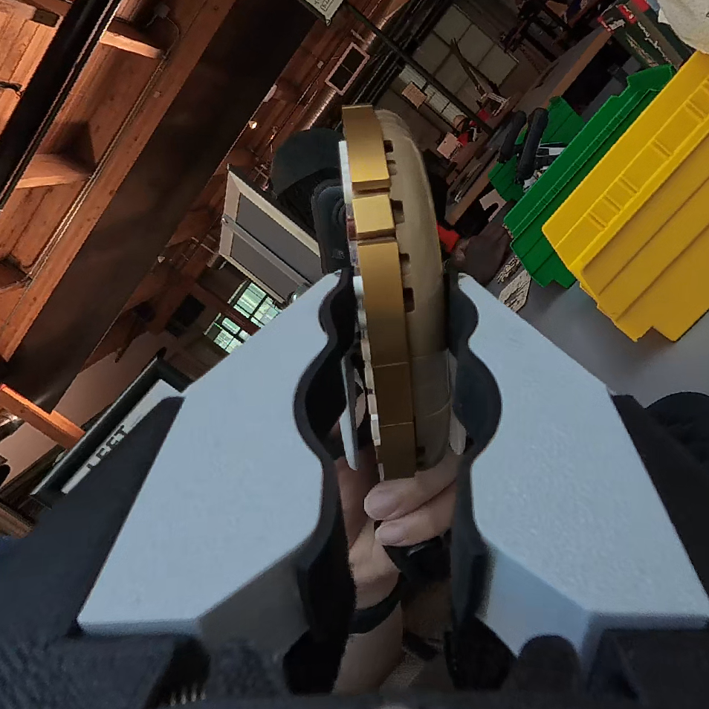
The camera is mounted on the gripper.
Prompt: The spot at column 455, row 262 is how far from the camera? I need it in centimeters. Answer in JSON.
Response: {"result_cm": 155.0}

Prompt: The spot at column 652, row 451 is how far from the camera? I need it in centimeters. Answer in JSON.
Response: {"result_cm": 8.1}

Prompt: The spot at column 602, row 53 is how far from the camera? I need it in centimeters. Answer in JSON.
Response: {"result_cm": 166.4}

Prompt: The spot at column 415, row 652 is how far from the camera? I need it in centimeters. Answer in JSON.
Response: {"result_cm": 72.4}

Prompt: The spot at column 605, row 374 is how far from the camera? I need it in centimeters. Answer in JSON.
Response: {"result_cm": 52.2}

